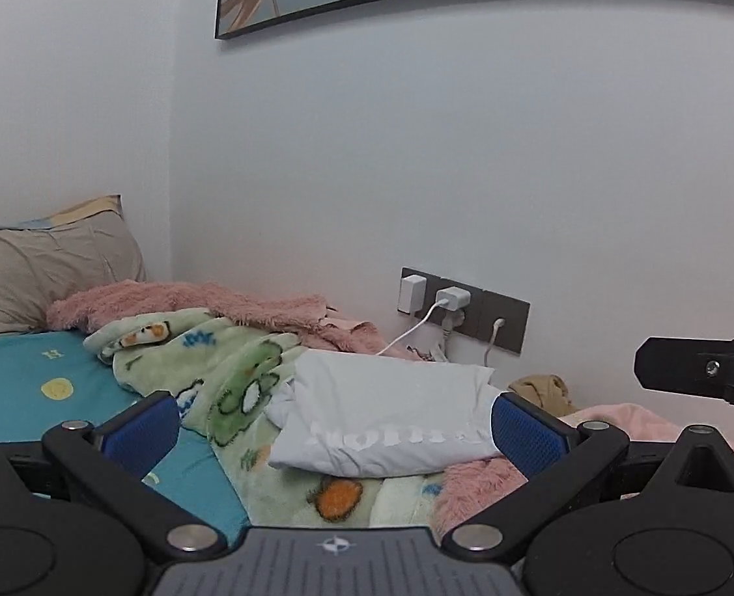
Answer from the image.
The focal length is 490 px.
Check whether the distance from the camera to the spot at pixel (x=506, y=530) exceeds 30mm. Yes.
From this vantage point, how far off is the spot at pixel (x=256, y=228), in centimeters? 119.5cm.
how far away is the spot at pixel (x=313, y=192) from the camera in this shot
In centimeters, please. 103.3cm.
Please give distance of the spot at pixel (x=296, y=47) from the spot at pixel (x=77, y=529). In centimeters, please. 111.6cm.
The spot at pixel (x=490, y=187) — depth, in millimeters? 758mm.
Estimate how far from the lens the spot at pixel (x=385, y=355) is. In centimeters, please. 74.8cm.
